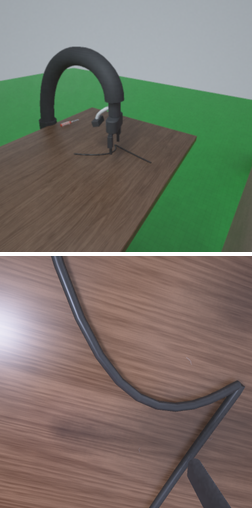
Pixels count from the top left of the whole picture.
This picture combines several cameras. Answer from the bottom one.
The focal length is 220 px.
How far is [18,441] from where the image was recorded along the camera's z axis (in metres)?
0.145

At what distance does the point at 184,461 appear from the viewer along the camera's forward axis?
0.157 m

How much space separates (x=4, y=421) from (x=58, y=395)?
1.63 inches

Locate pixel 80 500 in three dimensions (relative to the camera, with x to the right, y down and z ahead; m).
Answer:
(-0.035, 0.092, 0.163)

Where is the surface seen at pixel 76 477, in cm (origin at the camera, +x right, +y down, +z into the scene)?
(-3.7, 7.1, 15.7)

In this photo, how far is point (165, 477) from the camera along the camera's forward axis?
0.542 feet

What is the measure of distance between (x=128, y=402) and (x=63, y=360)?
0.164 ft

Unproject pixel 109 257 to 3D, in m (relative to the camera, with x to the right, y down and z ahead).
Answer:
(-0.009, -0.069, 0.121)

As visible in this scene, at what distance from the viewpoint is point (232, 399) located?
0.147 m

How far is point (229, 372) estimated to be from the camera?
148mm

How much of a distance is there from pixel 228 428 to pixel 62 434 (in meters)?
0.117

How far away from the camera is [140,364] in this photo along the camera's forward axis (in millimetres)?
140

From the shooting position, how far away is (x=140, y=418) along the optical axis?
15.0 cm

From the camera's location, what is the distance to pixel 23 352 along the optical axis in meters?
0.129

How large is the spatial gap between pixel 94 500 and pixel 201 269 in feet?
0.568

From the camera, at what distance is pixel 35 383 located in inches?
5.32
